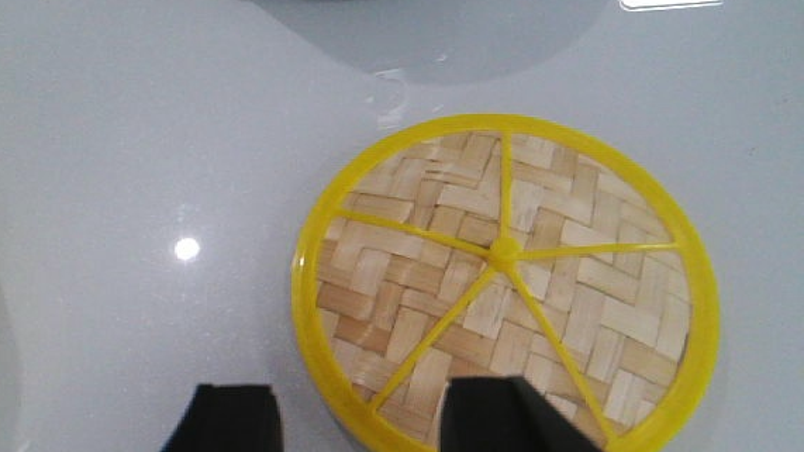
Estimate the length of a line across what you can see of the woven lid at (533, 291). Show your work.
Actual size ≈ 21.8 cm
Opposite edges: (295, 312), (713, 276)
Apparent size = √((713 - 295)² + (312 - 276)²) = 420 px
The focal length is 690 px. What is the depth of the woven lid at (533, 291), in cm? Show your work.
Depth = focal length · actual size / apparent size = 690 · 21.8 / 420 = 35.8 cm
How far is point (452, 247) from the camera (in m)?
0.357
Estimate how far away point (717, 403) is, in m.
0.352
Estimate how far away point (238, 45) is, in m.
0.485
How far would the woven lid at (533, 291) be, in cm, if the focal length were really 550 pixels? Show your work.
Depth = focal length · actual size / apparent size = 550 · 21.8 / 420 = 28.5 cm
